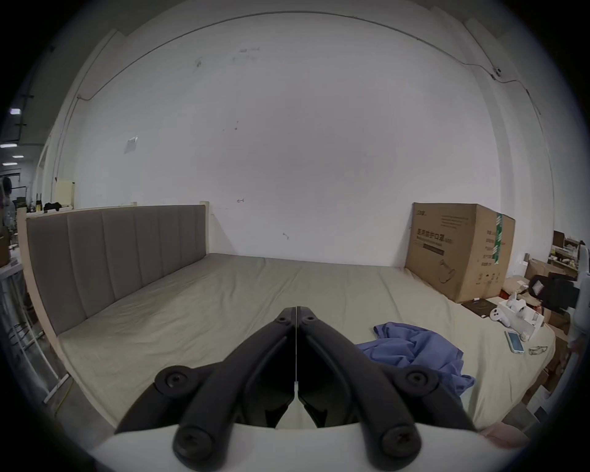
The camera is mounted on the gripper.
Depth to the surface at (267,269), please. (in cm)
99.1
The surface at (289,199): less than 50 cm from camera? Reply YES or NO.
NO.
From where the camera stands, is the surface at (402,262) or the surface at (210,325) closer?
surface at (210,325)
